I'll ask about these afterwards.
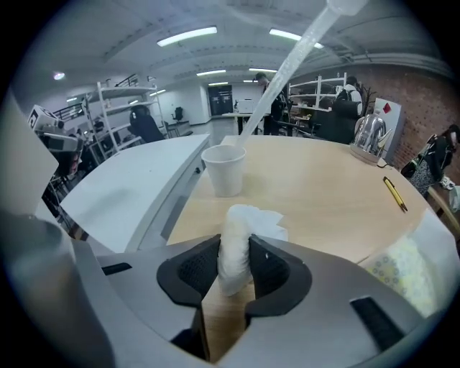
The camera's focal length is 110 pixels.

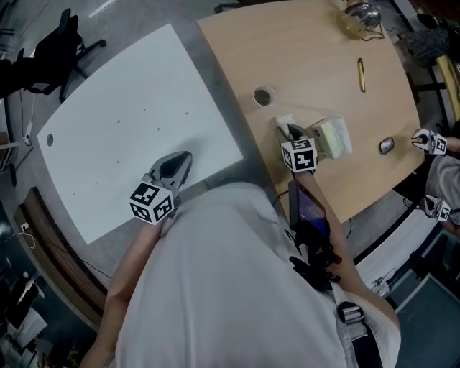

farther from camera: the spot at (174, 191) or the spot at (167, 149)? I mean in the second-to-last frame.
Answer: spot at (167, 149)
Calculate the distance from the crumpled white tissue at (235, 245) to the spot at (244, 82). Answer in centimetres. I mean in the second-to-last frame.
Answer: 633.3
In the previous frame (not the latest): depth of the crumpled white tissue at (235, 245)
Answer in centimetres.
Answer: 8.8
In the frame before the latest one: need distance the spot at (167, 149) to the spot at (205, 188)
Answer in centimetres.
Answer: 35.3
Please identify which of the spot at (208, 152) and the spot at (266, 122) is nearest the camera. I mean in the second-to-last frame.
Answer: spot at (208, 152)
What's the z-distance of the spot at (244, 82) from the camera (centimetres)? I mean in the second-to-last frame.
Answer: 412.9
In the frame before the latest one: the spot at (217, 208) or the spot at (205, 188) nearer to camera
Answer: spot at (217, 208)
